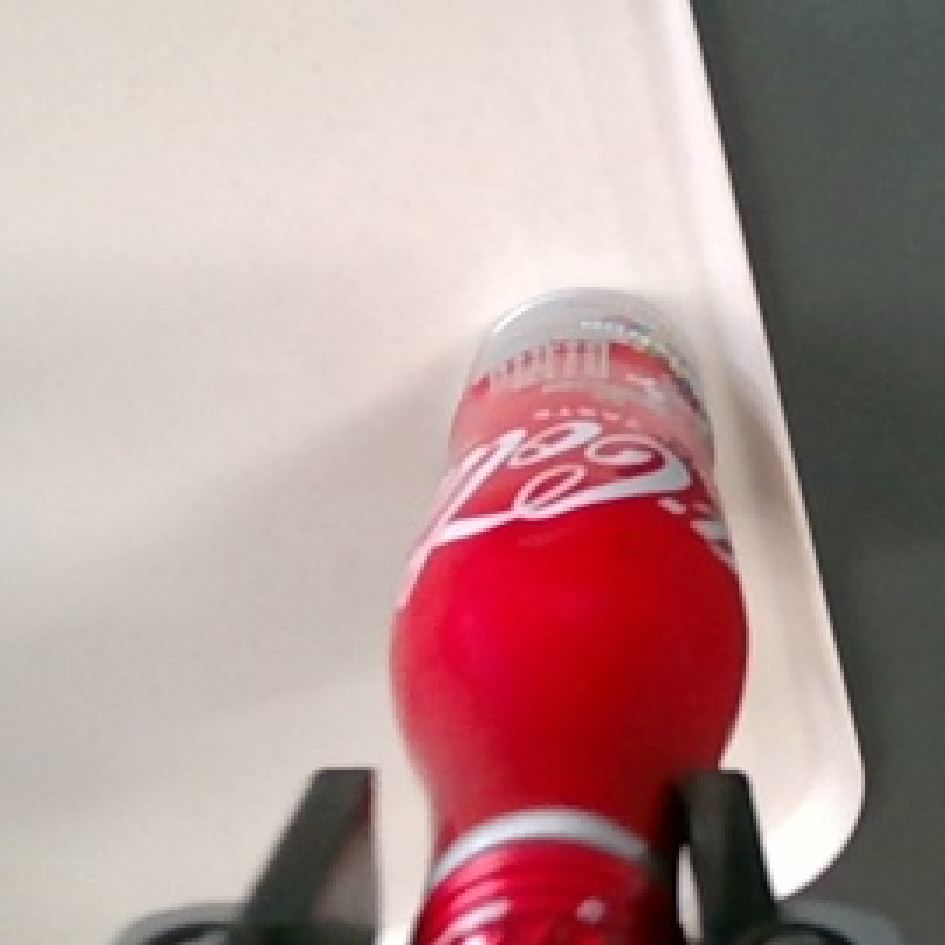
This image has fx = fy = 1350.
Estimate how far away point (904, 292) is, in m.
0.29
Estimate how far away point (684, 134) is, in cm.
28.3
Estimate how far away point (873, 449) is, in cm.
30.5
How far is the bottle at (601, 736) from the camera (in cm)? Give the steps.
True size: about 3.8 cm
Edges: (404, 736), (726, 736)
Size in pixels = 726 - 404 = 322 px
Depth = focal length * true size / size in pixels = 1350 * 3.8 / 322 = 15.9 cm
